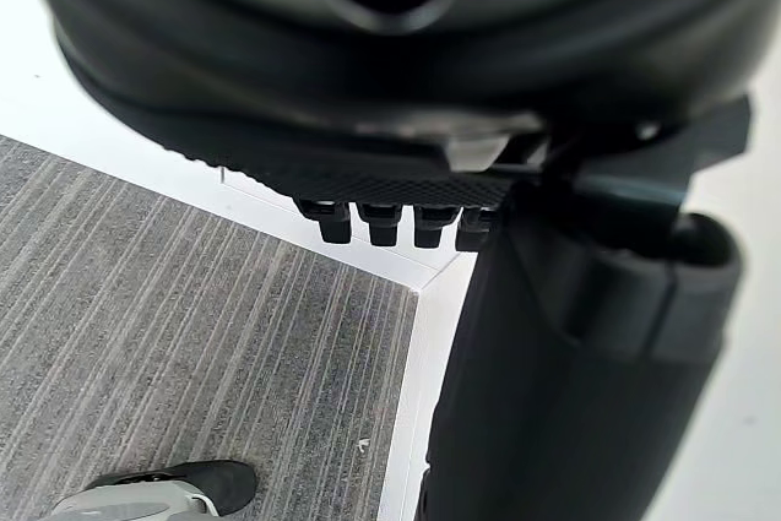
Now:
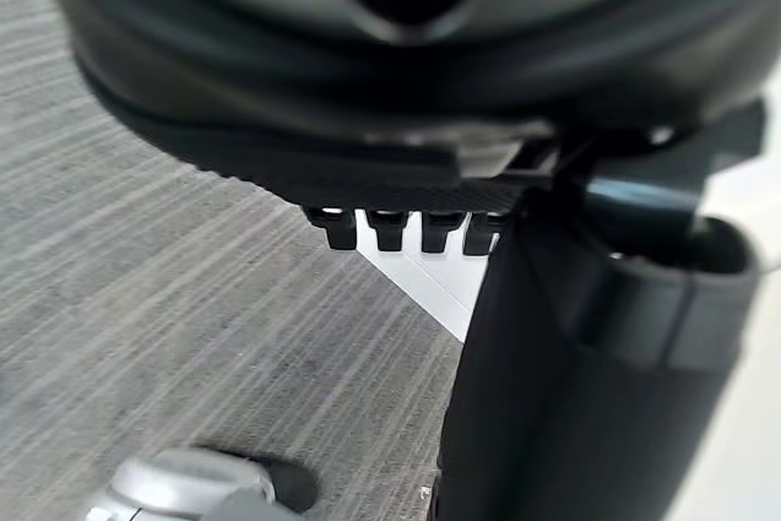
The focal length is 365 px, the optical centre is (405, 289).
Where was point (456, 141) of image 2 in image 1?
moved
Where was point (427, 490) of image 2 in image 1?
[366, 442]
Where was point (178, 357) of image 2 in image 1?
[2, 421]
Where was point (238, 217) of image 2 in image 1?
[17, 223]
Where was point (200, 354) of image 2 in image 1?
[28, 408]
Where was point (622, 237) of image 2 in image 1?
on the gripper
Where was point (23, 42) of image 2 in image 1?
out of view
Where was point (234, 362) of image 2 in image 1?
[77, 400]
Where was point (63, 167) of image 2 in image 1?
out of view
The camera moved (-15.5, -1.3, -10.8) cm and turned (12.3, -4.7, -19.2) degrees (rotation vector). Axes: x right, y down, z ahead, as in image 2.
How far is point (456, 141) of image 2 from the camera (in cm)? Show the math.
In image 1: it moved, so can't triangulate
Depth by eye ~ 5.3 cm
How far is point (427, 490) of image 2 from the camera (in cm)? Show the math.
In image 1: (366, 442)
Lens distortion: small
Corrected for the turn = (366, 442) rotated by (-12.3, 4.7, 19.2) degrees = (326, 521)
Shift in x = 326 - 427 = -101 px
Pixels from centre = 326 - 405 = -79 px
Depth = (focal length * move right - pixels from centre * move ahead) / shift = (365 * (-15.5) - (-79) * (-10.8)) / (-101) = (-5657.5 - 853.2) / (-101) = -6510.7 / (-101) = 64.5 cm
